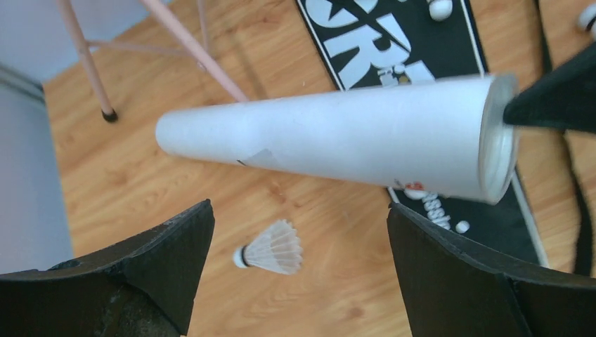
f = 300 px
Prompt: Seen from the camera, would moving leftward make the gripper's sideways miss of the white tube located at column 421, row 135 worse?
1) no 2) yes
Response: 2

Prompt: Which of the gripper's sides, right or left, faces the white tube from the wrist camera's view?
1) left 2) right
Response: 2

